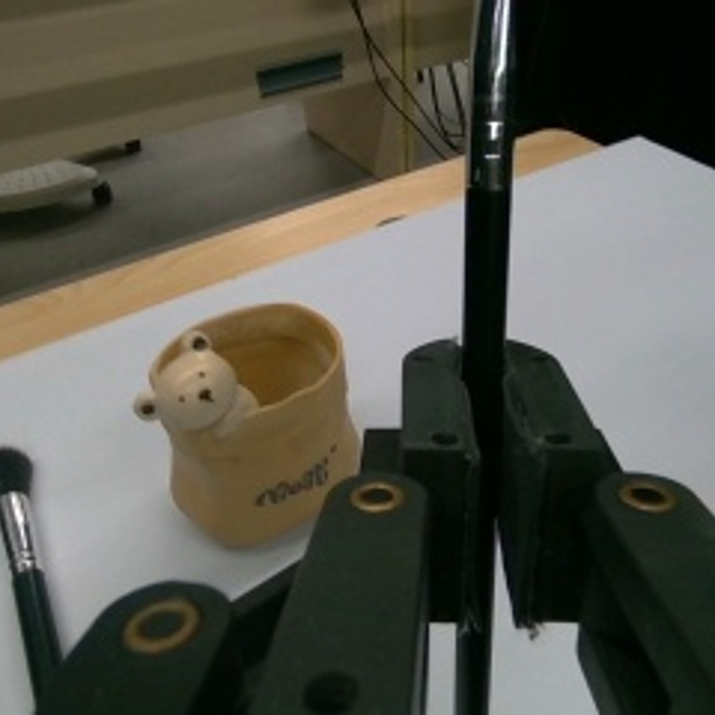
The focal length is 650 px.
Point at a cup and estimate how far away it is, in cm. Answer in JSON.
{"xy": [257, 427], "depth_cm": 23.9}
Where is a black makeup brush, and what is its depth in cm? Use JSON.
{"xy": [19, 543], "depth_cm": 27.4}
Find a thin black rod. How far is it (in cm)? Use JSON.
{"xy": [487, 224], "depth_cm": 9.0}
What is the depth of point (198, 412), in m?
0.219
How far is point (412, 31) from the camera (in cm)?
154.6
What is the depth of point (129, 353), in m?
0.383
